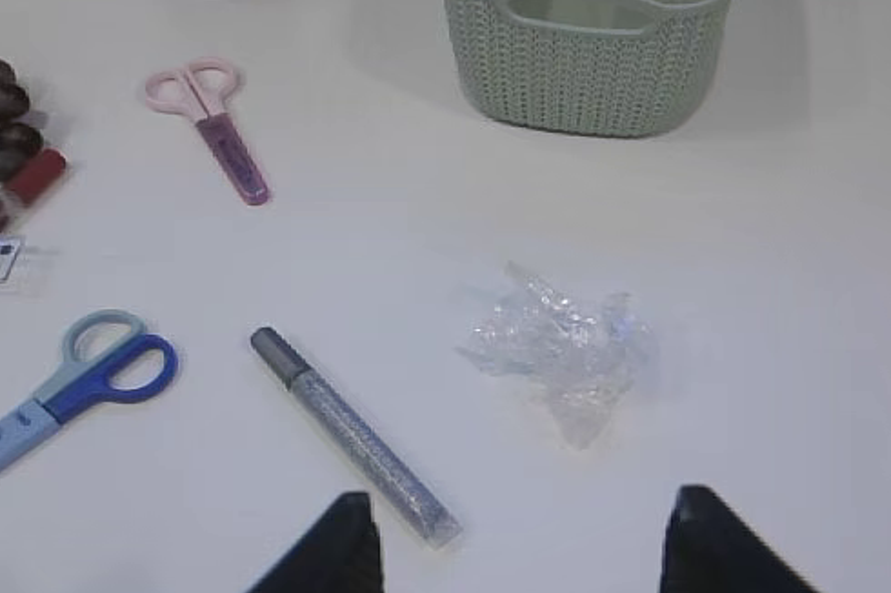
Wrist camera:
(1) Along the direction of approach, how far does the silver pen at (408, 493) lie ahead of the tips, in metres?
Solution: About 0.196 metres.
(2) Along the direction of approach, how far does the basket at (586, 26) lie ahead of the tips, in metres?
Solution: About 0.382 metres.
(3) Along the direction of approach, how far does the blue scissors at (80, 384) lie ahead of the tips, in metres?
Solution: About 0.245 metres.
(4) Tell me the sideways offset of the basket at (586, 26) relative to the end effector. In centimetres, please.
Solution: 4.3 centimetres right.
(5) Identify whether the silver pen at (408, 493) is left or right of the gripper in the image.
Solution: Left.
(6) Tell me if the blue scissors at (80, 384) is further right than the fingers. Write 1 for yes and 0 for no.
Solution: 0
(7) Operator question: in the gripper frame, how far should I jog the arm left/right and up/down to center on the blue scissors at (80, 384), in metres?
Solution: 0.182 metres left / 0.107 metres down.
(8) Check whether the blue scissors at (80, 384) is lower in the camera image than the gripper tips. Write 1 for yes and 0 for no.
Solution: 0.
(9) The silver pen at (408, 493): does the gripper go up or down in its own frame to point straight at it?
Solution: Down.
